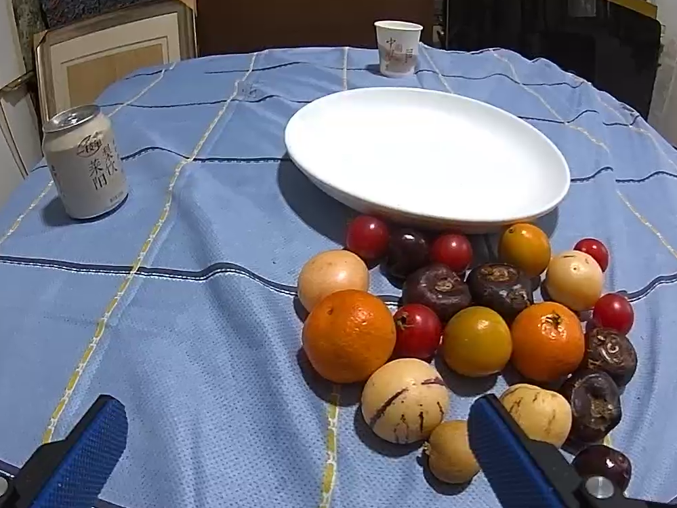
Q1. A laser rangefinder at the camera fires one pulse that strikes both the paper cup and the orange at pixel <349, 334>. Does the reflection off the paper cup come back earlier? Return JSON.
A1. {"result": "no"}

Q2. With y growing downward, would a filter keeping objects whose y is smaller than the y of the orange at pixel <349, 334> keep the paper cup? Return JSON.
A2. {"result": "yes"}

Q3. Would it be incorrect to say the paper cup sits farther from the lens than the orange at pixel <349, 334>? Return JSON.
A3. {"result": "no"}

